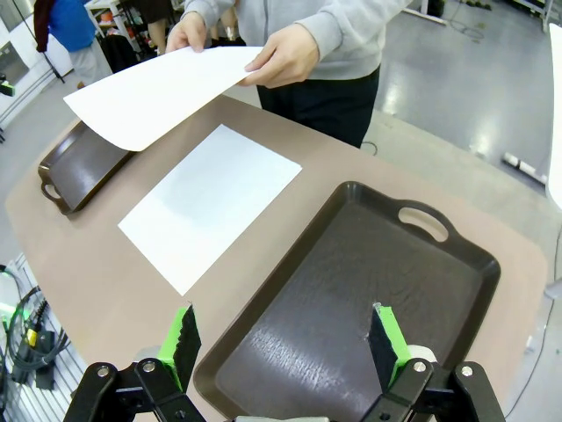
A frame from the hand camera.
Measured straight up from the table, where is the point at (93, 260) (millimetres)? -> 0
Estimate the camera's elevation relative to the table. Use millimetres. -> 438
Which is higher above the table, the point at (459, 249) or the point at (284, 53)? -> point at (284, 53)
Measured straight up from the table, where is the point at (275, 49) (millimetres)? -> 205
